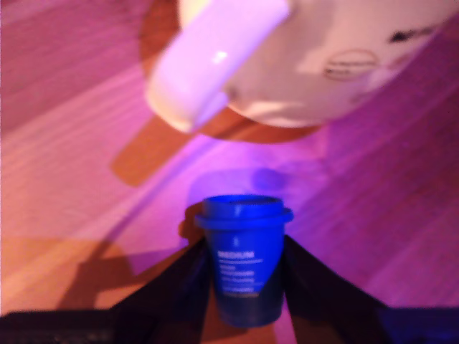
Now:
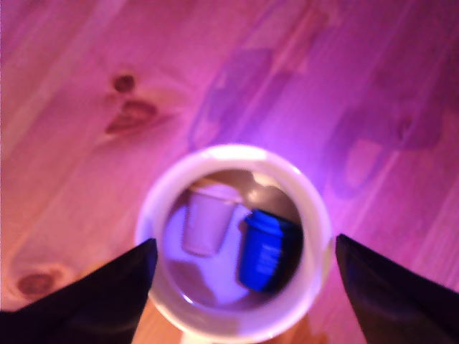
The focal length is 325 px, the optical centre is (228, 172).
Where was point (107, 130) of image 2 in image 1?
out of view
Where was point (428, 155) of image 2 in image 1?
out of view
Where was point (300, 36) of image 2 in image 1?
out of view
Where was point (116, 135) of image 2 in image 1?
out of view
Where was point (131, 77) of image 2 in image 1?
out of view
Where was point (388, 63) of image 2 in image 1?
out of view
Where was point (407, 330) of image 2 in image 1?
on the gripper
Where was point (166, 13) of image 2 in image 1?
out of view
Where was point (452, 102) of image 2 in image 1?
out of view
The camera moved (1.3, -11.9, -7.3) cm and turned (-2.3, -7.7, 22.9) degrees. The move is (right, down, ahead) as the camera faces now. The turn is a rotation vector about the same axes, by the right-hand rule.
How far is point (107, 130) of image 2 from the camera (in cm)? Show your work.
Match in image 1: out of view, so can't triangulate
Depth ≈ 23.5 cm
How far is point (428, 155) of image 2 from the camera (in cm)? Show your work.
Match in image 1: out of view, so can't triangulate
Depth ≈ 23.9 cm
